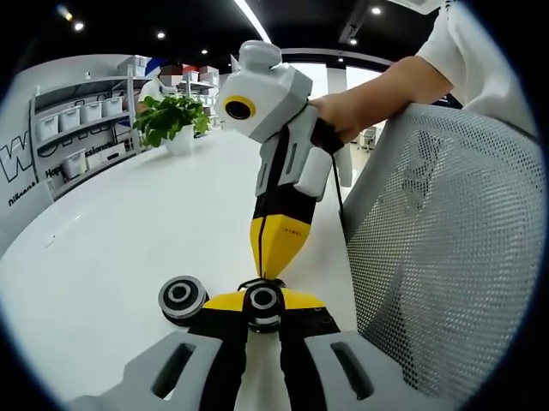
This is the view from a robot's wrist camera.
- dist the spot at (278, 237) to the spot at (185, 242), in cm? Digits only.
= 14.3
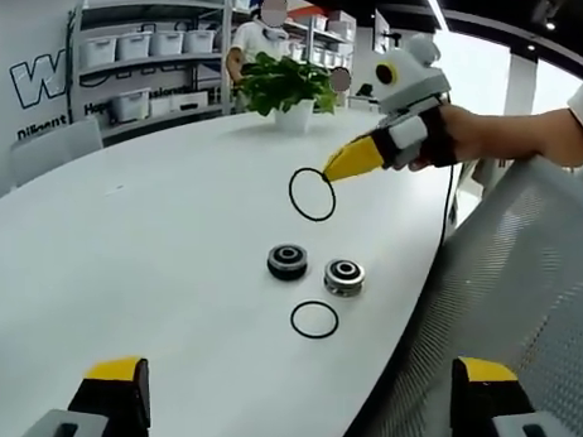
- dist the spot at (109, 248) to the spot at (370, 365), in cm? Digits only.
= 35.9
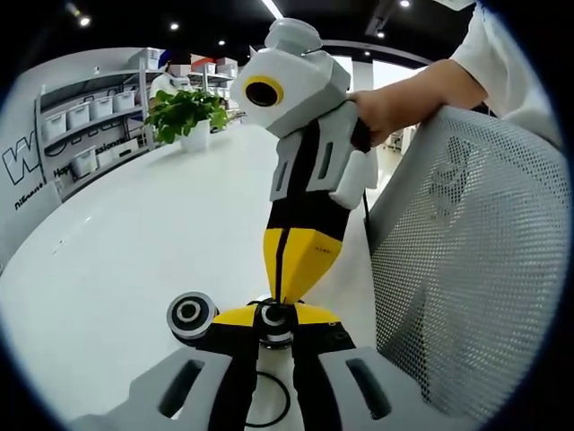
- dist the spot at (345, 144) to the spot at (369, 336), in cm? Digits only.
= 13.8
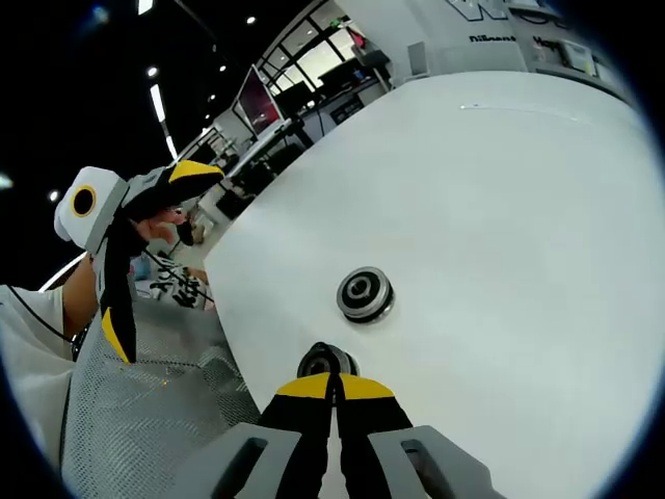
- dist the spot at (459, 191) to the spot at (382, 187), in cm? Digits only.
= 10.2
